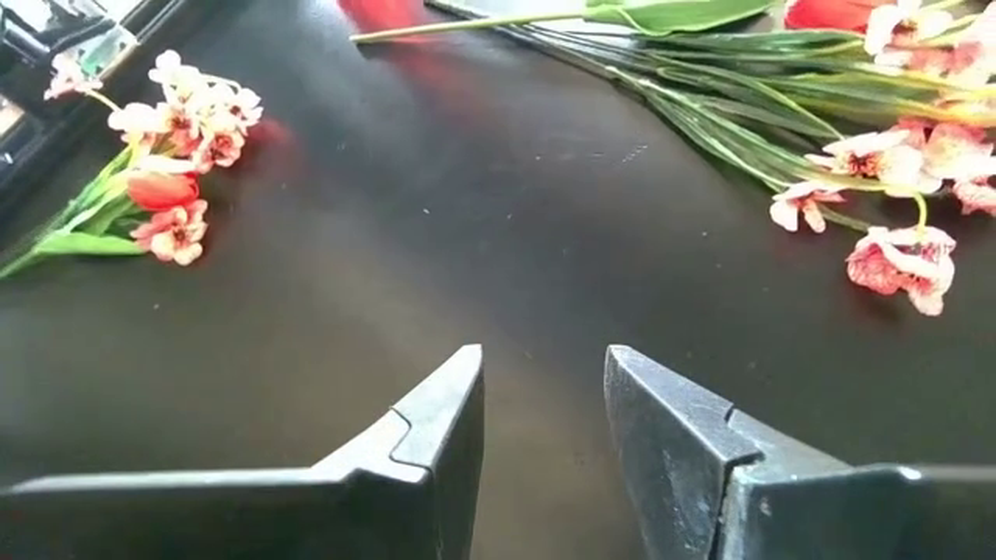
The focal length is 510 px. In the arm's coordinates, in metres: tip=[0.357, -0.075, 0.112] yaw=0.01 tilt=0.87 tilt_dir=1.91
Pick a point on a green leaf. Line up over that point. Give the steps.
Green leaf: pixel (64, 243)
Spot straight below the gripper: (632, 439)
Error right in the picture ≈ -0.391 m
Error up in the picture ≈ 0.150 m
Picture right, in the arm's axes = (cos(yaw), sin(yaw)) = (cos(0.01), sin(0.01)) = (1.000, 0.010)
Picture up, in the arm's axes = (-sin(yaw), cos(yaw)) = (-0.010, 1.000)
Move = error right × picture right + error up × picture up = -0.391 × (1.000, 0.010) + 0.150 × (-0.010, 1.000) = (-0.393, 0.146) m
Goal = tip + move = (0.357, -0.075) + (-0.393, 0.146) = (-0.036, 0.071) m
Distance to move = √((-0.393)² + 0.146²) = 0.419 m
Already lined up (within 0.02 m)? 0.419 ≥ 0.02, so no
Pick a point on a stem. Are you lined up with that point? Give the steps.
Stem: pixel (430, 30)
Spot straight below the gripper: (632, 439)
Error right in the picture ≈ -0.113 m
Error up in the picture ≈ 0.285 m
Picture right, in the arm's axes = (cos(yaw), sin(yaw)) = (cos(0.01), sin(0.01)) = (1.000, 0.010)
Picture up, in the arm's axes = (-sin(yaw), cos(yaw)) = (-0.010, 1.000)
Move = error right × picture right + error up × picture up = -0.113 × (1.000, 0.010) + 0.285 × (-0.010, 1.000) = (-0.116, 0.284) m
Goal = tip + move = (0.357, -0.075) + (-0.116, 0.284) = (0.241, 0.209) m
Distance to move = √((-0.116)² + 0.284²) = 0.307 m
Lined up (within 0.02 m)? 0.307 ≥ 0.02, so no
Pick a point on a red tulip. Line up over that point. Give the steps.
Red tulip: pixel (161, 192)
Spot straight below the gripper: (632, 439)
Error right in the picture ≈ -0.294 m
Error up in the picture ≈ 0.169 m
Picture right, in the arm's axes = (cos(yaw), sin(yaw)) = (cos(0.01), sin(0.01)) = (1.000, 0.010)
Picture up, in the arm's axes = (-sin(yaw), cos(yaw)) = (-0.010, 1.000)
Move = error right × picture right + error up × picture up = -0.294 × (1.000, 0.010) + 0.169 × (-0.010, 1.000) = (-0.296, 0.166) m
Goal = tip + move = (0.357, -0.075) + (-0.296, 0.166) = (0.061, 0.091) m
Distance to move = √((-0.296)² + 0.166²) = 0.339 m
Already lined up (within 0.02 m)? 0.339 ≥ 0.02, so no
